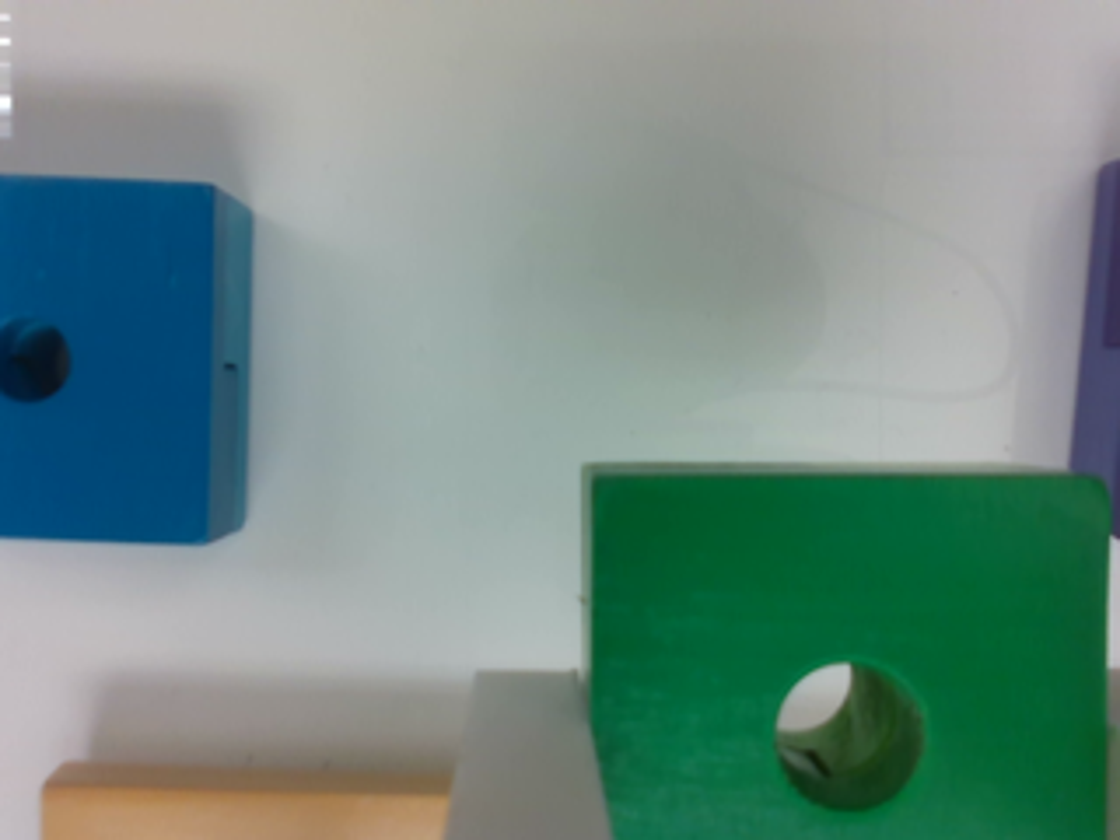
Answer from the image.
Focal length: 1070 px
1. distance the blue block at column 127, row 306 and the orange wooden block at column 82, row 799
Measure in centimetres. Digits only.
10.0
